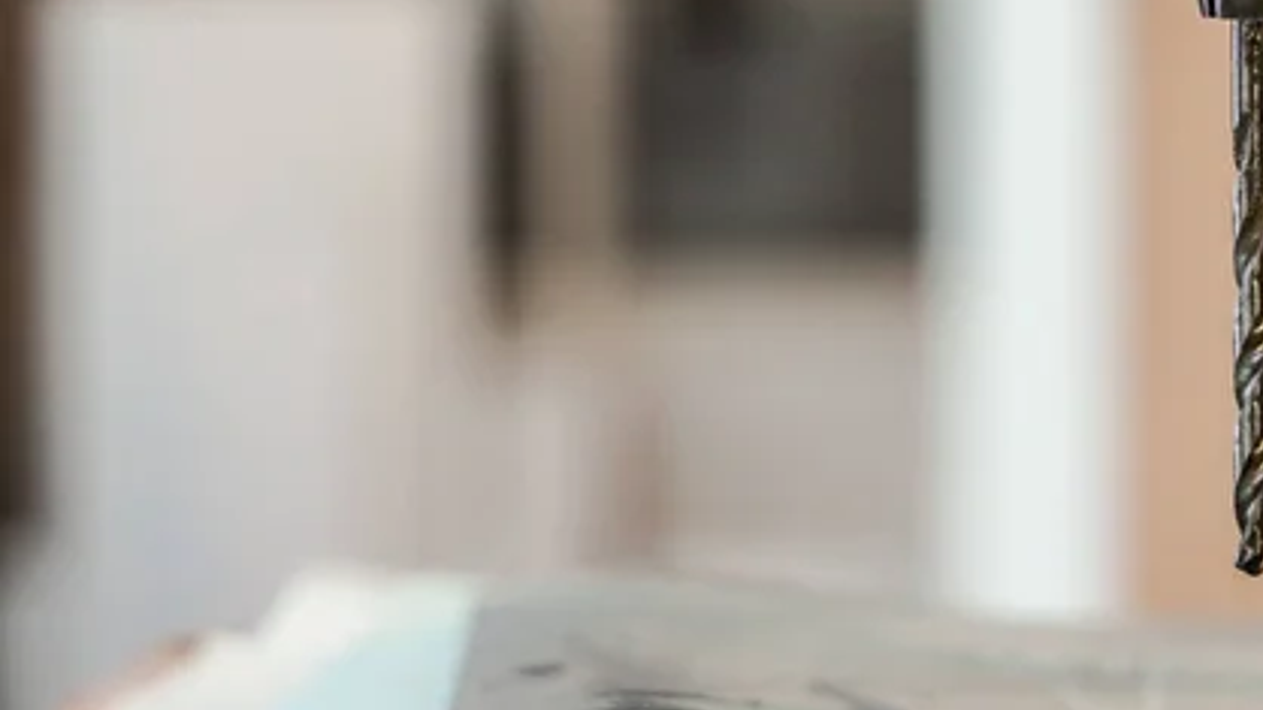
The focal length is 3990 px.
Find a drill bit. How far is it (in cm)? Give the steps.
Position in the image: (1252, 294)
Edge pixels: (1252, 22), (1252, 572)
Apparent size = 572 − 22 = 550 px
Physical size ≈ 6.8 cm
Depth = focal length × physical size / apparent size = 3990 × 6.8 / 550 = 49.3 cm
